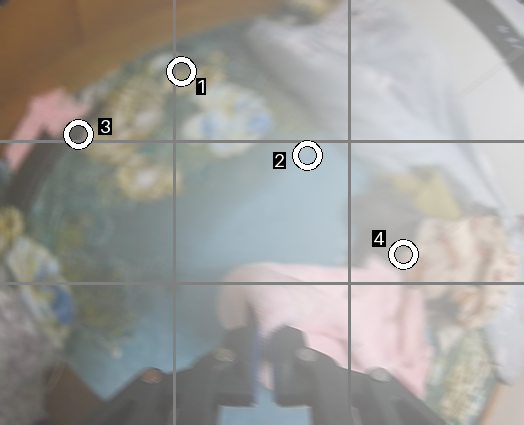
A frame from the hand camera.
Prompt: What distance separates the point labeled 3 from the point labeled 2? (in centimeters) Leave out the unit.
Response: 49.6

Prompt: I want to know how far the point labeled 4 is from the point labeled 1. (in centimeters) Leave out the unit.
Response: 65.2

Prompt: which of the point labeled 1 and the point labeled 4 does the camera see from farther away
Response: point labeled 1

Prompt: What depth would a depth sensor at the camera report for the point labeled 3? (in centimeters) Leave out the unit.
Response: 36.7

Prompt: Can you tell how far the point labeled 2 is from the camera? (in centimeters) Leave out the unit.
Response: 49.1

